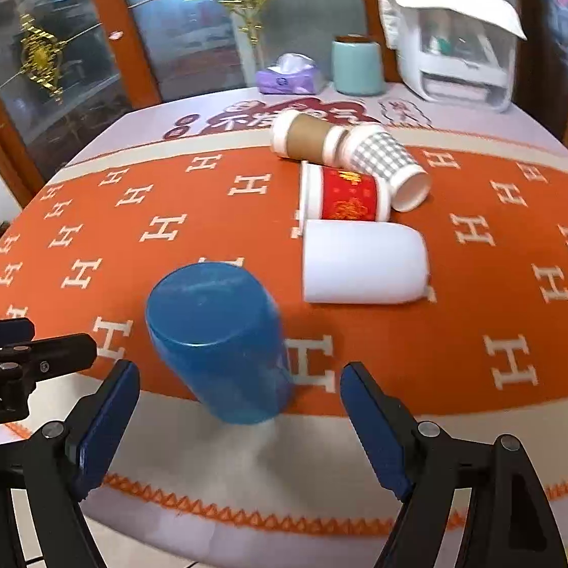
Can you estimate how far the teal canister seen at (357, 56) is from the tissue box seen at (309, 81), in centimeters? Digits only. 12.6
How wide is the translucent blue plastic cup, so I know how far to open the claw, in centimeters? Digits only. 5.8
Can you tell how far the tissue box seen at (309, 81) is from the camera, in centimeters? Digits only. 55.8
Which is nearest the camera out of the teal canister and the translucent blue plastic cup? translucent blue plastic cup
